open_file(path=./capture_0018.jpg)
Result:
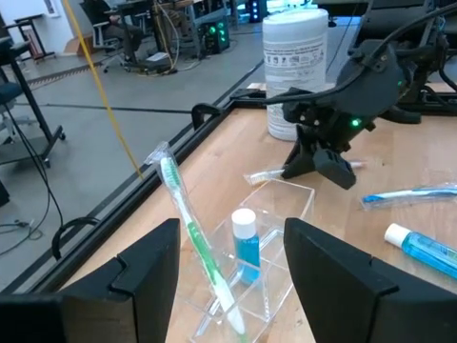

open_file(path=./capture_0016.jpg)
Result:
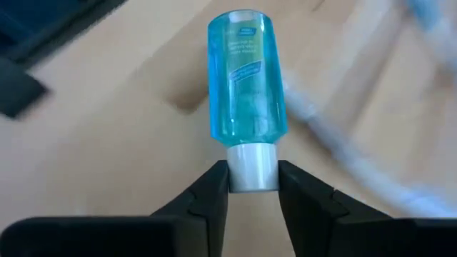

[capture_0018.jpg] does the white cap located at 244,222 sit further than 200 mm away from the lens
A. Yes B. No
A. Yes
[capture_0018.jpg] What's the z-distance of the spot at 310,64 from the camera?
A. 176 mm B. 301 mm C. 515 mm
C. 515 mm
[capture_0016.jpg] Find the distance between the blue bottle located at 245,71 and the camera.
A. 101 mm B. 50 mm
A. 101 mm
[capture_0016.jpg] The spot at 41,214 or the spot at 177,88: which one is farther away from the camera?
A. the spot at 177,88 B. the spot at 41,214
A. the spot at 177,88
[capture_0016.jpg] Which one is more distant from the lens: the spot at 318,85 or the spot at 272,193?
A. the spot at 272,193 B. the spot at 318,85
B. the spot at 318,85
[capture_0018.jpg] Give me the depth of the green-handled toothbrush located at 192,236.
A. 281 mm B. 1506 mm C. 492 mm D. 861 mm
A. 281 mm
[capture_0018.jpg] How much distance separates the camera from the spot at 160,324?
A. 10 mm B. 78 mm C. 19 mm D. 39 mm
B. 78 mm
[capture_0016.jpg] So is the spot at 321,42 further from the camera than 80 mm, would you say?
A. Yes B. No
A. Yes
